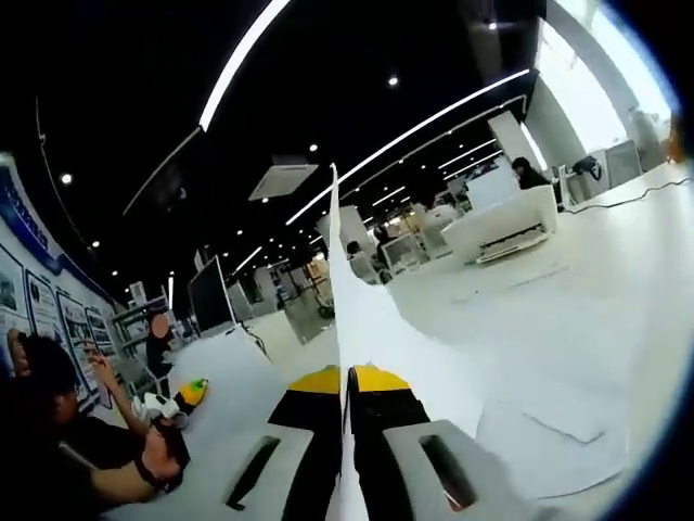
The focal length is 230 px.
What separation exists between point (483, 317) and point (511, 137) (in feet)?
18.63

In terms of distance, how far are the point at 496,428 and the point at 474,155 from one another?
20.020 ft

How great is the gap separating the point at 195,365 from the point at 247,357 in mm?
118

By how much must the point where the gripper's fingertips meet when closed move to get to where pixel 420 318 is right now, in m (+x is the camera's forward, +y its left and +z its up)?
(0.358, -0.151, -0.068)

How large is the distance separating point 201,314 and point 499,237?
1132 millimetres

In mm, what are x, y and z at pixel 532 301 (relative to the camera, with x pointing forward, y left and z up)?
(282, -306, -62)

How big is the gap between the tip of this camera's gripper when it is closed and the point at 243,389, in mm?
225

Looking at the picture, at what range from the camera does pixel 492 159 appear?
4408mm

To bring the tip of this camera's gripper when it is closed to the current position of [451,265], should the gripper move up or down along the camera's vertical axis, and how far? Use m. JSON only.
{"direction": "up", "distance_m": 0.049}

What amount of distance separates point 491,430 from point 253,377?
28.8 centimetres

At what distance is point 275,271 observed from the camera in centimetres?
508.6

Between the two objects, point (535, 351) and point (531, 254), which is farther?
point (531, 254)

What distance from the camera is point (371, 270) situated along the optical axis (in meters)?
3.10

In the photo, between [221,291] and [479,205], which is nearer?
[221,291]

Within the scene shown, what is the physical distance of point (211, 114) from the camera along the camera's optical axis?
134.9 centimetres

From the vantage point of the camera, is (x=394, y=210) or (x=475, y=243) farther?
(x=394, y=210)

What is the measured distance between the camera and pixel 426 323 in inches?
17.27

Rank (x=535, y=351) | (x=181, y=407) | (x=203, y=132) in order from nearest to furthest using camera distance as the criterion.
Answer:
(x=535, y=351) < (x=181, y=407) < (x=203, y=132)

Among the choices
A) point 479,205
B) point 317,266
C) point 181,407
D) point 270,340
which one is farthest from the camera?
point 317,266

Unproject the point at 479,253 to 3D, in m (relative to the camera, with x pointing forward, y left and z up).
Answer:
(0.682, -0.446, 0.035)

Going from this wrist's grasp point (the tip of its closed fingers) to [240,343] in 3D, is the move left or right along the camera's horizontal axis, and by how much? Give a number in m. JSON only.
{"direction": "left", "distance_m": 0.184}

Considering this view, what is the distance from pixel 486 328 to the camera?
301 mm

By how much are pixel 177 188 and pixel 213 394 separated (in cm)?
73.8

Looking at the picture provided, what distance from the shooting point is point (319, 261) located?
5.08 m

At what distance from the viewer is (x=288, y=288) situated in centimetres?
512.0

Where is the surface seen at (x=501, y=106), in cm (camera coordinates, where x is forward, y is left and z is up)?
(329.7, -341.8, 349.0)

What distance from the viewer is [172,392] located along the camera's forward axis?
268 millimetres
